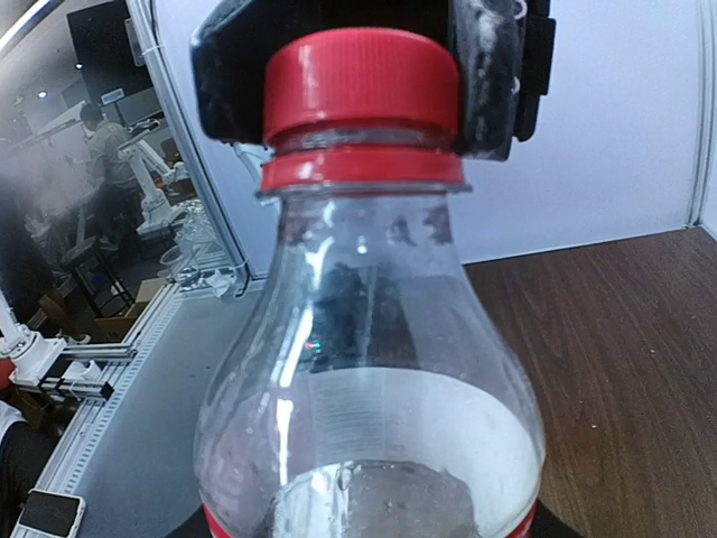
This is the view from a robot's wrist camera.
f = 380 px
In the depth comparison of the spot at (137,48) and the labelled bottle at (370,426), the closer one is the labelled bottle at (370,426).
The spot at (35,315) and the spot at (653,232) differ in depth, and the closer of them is the spot at (653,232).
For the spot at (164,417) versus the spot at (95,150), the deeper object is the spot at (95,150).
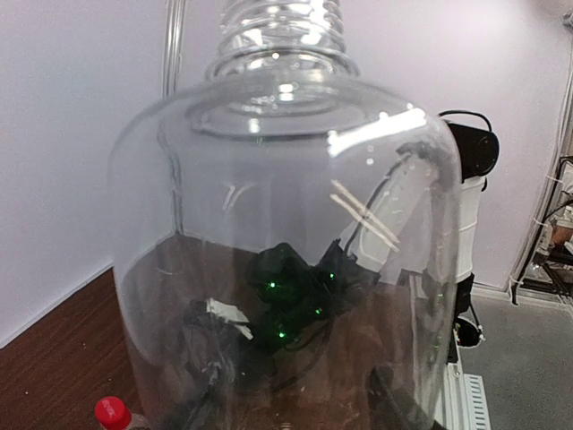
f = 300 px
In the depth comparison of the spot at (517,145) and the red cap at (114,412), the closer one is the red cap at (114,412).
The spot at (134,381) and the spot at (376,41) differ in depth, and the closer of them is the spot at (134,381).
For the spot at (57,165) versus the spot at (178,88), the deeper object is the spot at (178,88).
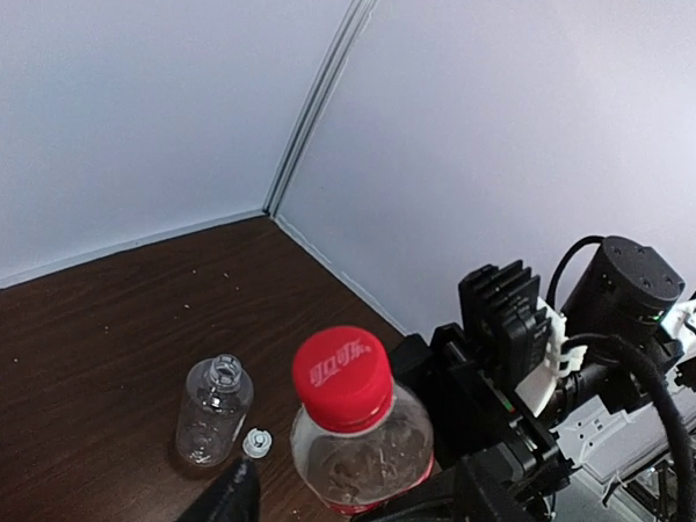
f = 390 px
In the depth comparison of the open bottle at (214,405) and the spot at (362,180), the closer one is the open bottle at (214,405).
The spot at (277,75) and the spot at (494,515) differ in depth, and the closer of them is the spot at (494,515).
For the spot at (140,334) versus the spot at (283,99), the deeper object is the spot at (283,99).
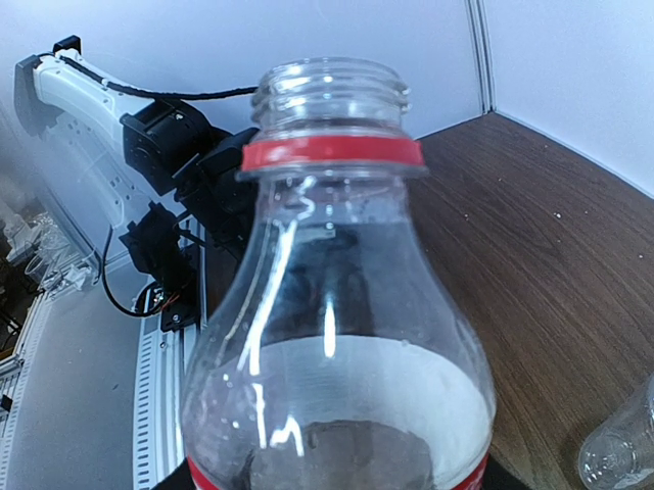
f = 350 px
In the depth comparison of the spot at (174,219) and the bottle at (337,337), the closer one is the bottle at (337,337).
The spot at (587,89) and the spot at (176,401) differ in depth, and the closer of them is the spot at (176,401).
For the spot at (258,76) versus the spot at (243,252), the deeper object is the spot at (258,76).
